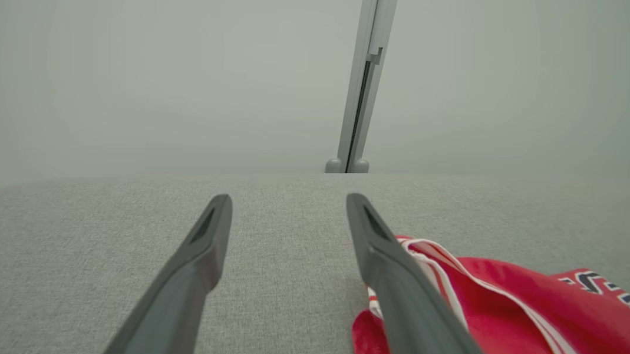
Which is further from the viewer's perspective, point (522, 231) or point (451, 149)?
point (451, 149)

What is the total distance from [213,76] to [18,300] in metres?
0.521

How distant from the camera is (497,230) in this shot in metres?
0.307

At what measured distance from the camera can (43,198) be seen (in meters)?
0.296

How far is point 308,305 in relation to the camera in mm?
201

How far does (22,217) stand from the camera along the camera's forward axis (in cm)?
26.2

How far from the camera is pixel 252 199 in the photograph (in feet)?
1.058

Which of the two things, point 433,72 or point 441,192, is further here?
point 433,72

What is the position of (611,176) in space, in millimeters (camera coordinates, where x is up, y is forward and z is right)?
(2, 928, 943)

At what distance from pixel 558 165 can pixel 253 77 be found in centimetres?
91.4

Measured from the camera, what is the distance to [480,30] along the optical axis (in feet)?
2.128

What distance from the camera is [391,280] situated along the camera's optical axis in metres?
0.072

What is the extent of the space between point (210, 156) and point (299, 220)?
1.551 ft

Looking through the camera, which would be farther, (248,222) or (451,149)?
(451,149)

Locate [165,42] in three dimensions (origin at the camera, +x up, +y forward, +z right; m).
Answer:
(0.271, 0.554, -0.299)

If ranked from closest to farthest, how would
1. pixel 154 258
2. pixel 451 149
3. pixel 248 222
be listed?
pixel 154 258 < pixel 248 222 < pixel 451 149

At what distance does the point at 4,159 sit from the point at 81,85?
27.9cm

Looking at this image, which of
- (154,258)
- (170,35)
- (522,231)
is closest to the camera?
(154,258)

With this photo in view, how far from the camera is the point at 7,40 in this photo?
492mm

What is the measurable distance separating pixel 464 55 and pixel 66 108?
890 millimetres

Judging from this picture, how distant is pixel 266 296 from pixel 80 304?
0.421 ft

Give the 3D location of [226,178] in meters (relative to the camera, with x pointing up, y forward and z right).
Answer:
(-0.001, 0.368, -0.116)

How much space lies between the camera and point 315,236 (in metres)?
0.270
